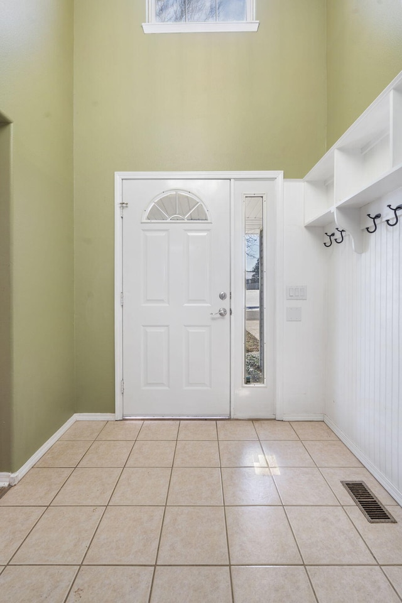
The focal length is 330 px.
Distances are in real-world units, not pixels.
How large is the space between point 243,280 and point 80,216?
58.8 inches

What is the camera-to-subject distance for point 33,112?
7.10ft

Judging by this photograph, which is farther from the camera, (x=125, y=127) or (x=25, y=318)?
(x=125, y=127)

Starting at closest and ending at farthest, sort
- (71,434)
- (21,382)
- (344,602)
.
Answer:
(344,602) < (21,382) < (71,434)

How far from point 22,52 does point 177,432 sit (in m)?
2.75

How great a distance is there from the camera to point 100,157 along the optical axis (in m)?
2.82

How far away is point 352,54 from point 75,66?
2173 millimetres

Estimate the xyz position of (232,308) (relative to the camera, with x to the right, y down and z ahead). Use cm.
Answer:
(27, 6, 285)

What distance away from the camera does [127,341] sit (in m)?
2.87

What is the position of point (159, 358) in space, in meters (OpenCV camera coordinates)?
(-0.36, 0.49, 2.88)

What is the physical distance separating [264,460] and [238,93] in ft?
9.33

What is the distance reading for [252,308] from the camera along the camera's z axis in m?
2.87

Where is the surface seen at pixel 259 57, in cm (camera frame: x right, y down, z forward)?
(48, -203, 279)

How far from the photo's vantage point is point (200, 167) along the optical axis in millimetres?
2818

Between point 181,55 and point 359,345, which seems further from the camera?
point 181,55

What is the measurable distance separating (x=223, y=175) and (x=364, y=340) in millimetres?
1695

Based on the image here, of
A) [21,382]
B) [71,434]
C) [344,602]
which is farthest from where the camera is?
[71,434]

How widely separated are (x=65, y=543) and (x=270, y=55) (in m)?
3.58

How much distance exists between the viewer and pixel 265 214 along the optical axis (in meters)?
2.85

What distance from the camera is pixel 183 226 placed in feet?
9.30

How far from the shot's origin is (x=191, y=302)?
9.38ft

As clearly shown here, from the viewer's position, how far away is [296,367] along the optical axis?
112 inches

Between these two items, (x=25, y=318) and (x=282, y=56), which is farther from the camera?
(x=282, y=56)
